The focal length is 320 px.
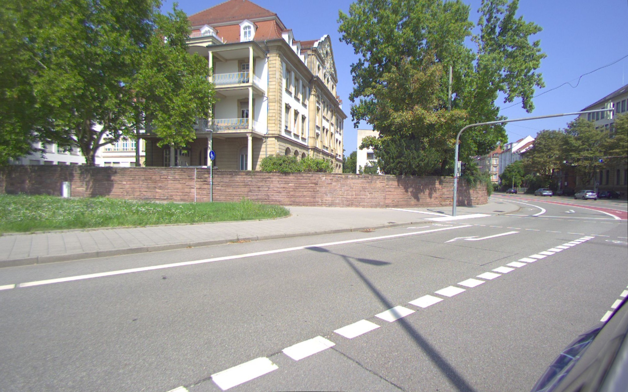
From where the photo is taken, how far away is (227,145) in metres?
34.9

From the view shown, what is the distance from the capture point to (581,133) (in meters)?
62.7

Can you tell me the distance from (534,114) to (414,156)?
7128 millimetres

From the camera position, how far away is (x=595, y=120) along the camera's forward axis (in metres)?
63.1

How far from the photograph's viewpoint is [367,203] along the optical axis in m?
22.5

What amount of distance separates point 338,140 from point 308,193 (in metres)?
44.7

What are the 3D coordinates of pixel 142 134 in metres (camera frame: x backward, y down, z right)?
(-34.26, -5.92, -17.63)

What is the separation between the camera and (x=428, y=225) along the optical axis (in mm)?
13735

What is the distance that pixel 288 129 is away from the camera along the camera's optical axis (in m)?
36.4

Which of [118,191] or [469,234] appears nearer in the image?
[469,234]

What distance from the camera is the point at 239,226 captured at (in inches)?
438

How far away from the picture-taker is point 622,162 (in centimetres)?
5290

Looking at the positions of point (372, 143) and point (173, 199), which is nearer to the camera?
point (173, 199)

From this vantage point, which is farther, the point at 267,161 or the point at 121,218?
the point at 267,161

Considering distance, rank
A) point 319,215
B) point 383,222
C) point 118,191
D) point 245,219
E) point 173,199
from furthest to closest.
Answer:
point 118,191
point 173,199
point 319,215
point 383,222
point 245,219

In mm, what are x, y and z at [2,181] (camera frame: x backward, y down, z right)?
(-27145, -834, -25709)

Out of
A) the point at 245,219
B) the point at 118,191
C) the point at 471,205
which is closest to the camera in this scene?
the point at 245,219

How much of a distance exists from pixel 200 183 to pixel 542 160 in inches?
3306

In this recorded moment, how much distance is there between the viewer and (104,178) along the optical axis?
23209 mm

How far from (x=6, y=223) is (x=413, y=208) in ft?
67.6

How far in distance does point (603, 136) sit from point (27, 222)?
2822 inches

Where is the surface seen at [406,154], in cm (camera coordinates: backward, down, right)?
(-2208, -251, 656)

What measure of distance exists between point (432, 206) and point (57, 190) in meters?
28.6
